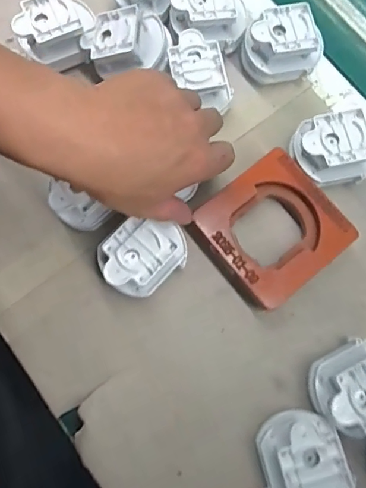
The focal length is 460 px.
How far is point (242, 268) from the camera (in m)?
0.369
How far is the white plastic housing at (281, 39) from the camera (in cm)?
41.4
